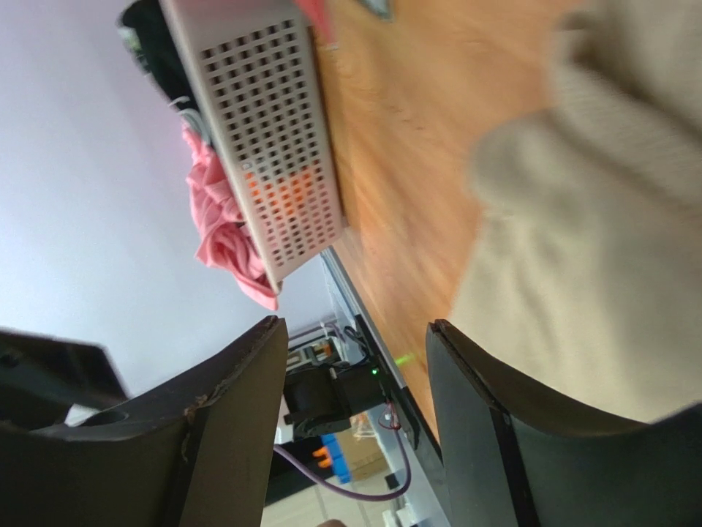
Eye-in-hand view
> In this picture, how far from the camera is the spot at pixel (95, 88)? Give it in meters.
0.570 meters, roughly.
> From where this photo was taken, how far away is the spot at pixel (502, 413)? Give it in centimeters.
Roughly 7.0 centimeters from the viewpoint.
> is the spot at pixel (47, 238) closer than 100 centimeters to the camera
Yes.
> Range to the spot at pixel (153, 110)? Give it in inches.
24.1 inches from the camera.
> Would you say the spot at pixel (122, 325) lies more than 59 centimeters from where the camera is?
Yes.
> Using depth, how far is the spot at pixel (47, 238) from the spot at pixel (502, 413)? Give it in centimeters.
It's about 76.2 centimeters.
